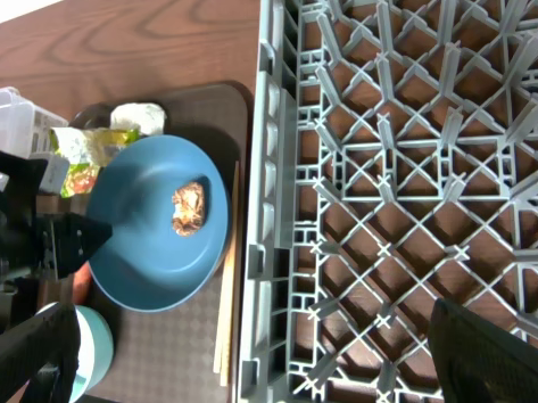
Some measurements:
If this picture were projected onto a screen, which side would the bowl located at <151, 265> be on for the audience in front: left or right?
Left
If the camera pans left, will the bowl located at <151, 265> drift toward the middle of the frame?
Yes
